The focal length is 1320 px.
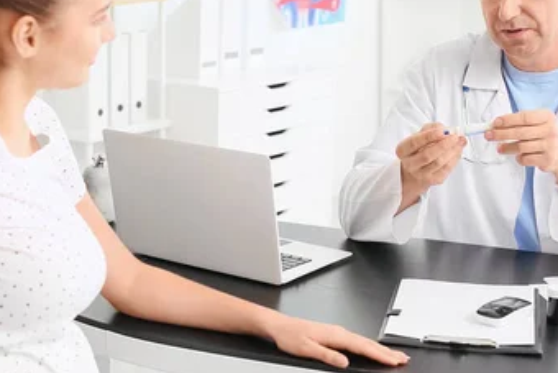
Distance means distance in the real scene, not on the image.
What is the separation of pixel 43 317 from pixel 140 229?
0.70 m

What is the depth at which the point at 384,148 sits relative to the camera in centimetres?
253

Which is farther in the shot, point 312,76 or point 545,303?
point 312,76

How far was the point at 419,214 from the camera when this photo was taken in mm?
2335

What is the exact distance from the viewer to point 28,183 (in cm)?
147

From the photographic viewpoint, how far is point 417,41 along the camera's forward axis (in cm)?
572

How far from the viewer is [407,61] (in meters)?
5.68

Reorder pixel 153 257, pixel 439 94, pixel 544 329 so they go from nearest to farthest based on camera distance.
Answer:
pixel 544 329 < pixel 153 257 < pixel 439 94

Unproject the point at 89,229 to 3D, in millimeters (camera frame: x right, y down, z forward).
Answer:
(-232, 52, 1613)

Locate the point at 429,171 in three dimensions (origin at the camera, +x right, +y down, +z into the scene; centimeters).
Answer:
(25, -2, 223)

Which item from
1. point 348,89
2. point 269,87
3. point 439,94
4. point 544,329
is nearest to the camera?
point 544,329

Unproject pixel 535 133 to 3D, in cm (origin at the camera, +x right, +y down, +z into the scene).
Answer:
(41, -8, 213)

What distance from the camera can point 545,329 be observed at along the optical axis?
1799mm

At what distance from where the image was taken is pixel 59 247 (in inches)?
57.7

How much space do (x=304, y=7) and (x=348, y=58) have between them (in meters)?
0.43

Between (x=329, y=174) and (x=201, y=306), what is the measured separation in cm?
303

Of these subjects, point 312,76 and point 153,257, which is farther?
point 312,76

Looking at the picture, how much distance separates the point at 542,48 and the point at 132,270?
103 cm

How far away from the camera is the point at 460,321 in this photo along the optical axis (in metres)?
1.81

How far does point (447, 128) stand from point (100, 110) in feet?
6.00

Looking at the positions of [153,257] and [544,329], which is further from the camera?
[153,257]

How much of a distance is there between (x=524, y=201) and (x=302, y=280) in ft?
2.01

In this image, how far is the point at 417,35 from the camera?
18.7 ft
